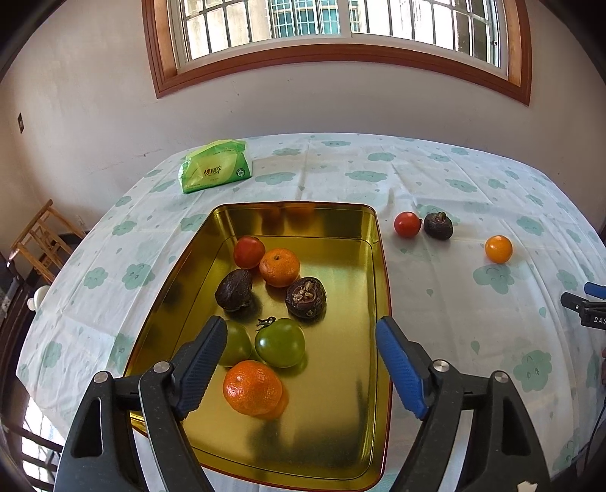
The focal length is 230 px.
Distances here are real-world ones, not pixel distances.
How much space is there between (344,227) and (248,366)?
0.17 metres

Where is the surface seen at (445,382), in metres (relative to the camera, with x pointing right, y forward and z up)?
(0.050, 0.061, -0.044)

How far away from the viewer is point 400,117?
65.7 cm

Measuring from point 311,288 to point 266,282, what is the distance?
5.5 centimetres

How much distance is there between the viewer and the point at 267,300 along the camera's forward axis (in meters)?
0.21

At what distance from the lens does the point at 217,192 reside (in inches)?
14.69

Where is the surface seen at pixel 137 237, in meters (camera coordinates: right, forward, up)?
(-0.267, 0.311, 0.031)

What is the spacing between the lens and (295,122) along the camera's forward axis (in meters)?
0.73

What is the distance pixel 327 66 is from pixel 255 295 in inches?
30.17

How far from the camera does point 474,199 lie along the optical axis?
0.31 metres

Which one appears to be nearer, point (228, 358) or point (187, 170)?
point (228, 358)

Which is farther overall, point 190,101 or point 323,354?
point 190,101

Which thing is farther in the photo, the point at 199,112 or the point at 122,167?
the point at 122,167

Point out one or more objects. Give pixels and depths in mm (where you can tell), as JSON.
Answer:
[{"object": "small orange", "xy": [498, 248], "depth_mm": 199}, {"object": "wooden chair", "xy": [42, 242]}, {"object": "green tomato", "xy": [280, 342], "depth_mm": 154}, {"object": "gold tin tray", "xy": [341, 416], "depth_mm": 136}, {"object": "green tissue pack", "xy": [214, 170], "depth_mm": 373}, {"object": "red tomato", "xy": [406, 224], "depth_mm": 244}]

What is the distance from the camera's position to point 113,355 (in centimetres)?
17.0

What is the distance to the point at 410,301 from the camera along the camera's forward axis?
0.20 m

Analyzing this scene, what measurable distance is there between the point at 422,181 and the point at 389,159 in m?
0.10

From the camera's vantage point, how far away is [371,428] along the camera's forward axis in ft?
0.41
